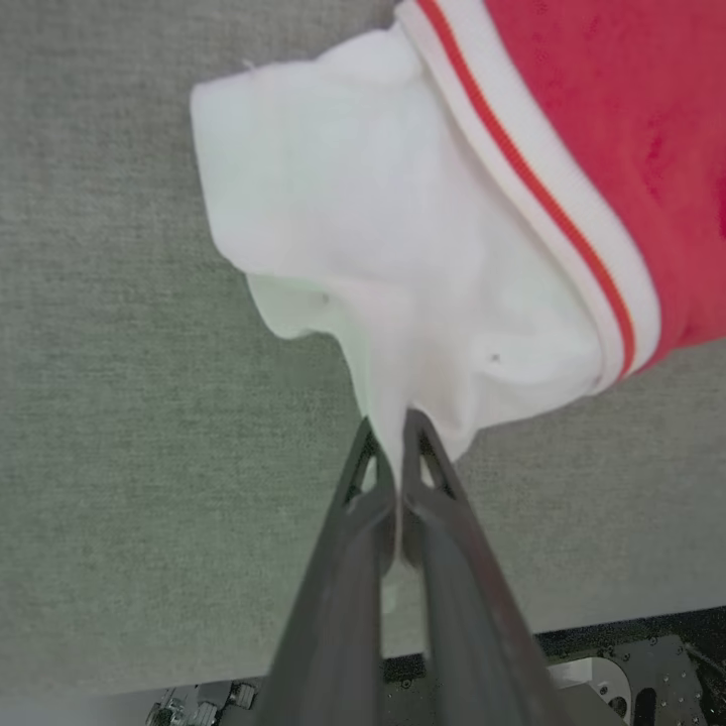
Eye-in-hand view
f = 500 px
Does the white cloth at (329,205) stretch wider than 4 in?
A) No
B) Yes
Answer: A
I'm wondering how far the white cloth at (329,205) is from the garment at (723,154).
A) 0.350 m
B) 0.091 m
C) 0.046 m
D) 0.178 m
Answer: B
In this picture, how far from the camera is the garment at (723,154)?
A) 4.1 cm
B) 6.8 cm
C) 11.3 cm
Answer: C
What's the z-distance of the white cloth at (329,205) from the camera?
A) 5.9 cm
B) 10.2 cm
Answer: B
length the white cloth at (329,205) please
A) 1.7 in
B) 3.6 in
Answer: B
